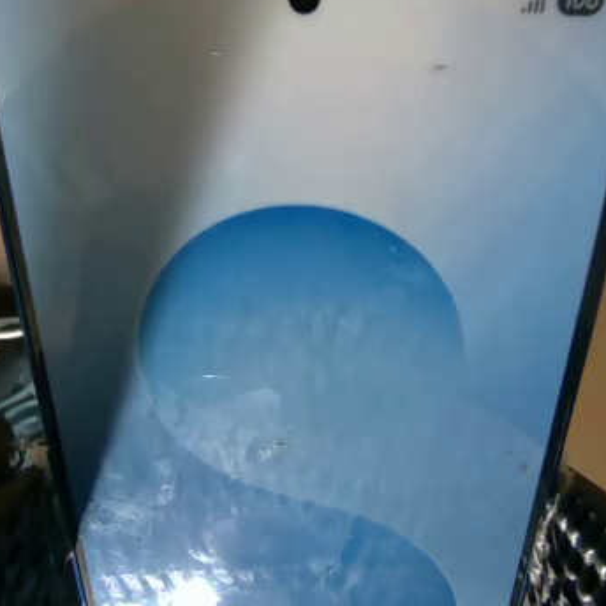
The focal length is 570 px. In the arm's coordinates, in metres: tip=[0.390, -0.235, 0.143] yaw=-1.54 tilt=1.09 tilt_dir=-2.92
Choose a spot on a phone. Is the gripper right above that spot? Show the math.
Phone: pixel (302, 325)
Spot straight below the gripper: (300, 492)
Error right in the picture ≈ 0.010 m
Error up in the picture ≈ 0.025 m
Picture right, in the arm's axes = (cos(yaw), sin(yaw)) = (cos(-1.54), sin(-1.54)) = (0.031, -1.000)
Picture up, in the arm's axes = (-sin(yaw), cos(yaw)) = (1.000, 0.031)
Move = error right · picture right + error up · picture up = 0.010 · (0.031, -1.000) + 0.025 · (1.000, 0.031) = (0.025, -0.009) m
Target = tip + move = (0.390, -0.235) + (0.025, -0.009) = (0.415, -0.244) m
Length of the move = √(0.025² + (-0.009)²) = 0.027 m
Lined up (within 0.02 m)? 0.027 ≥ 0.02, so no
